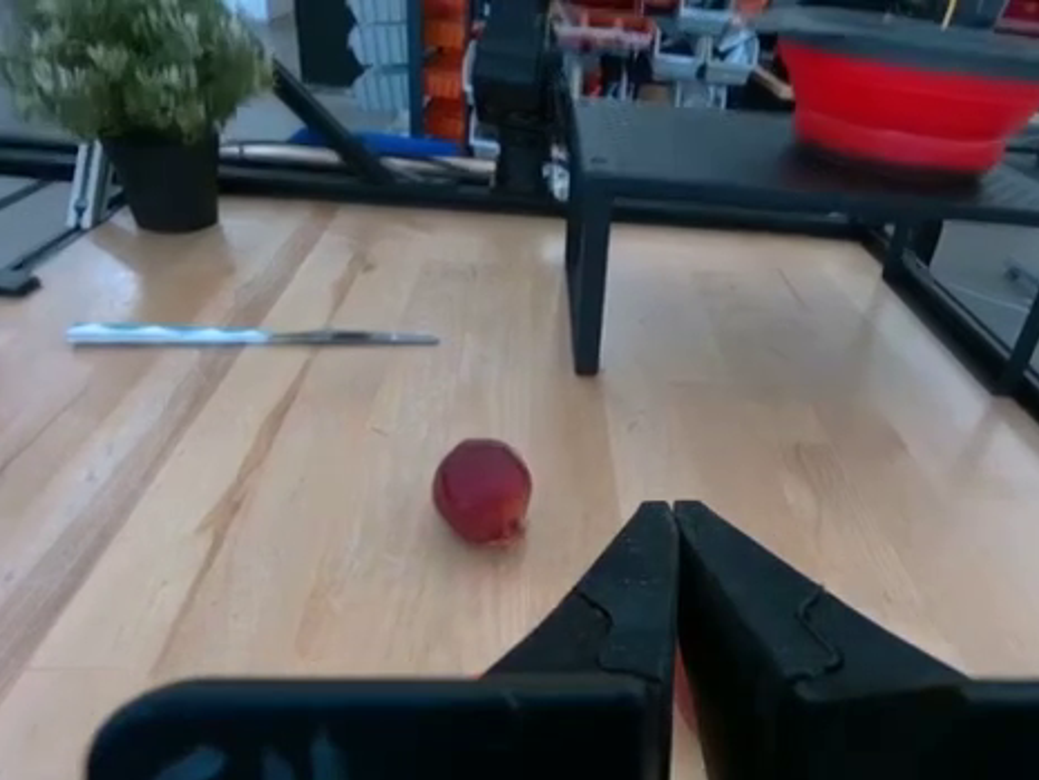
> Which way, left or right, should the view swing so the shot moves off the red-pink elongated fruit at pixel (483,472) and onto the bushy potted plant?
Left.
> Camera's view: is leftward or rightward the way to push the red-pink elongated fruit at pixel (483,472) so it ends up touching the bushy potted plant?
Leftward.
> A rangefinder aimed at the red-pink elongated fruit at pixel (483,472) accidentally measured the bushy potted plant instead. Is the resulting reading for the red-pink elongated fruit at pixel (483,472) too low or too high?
Too high.
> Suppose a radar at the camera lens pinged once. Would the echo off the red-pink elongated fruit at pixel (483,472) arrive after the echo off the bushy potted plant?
No.
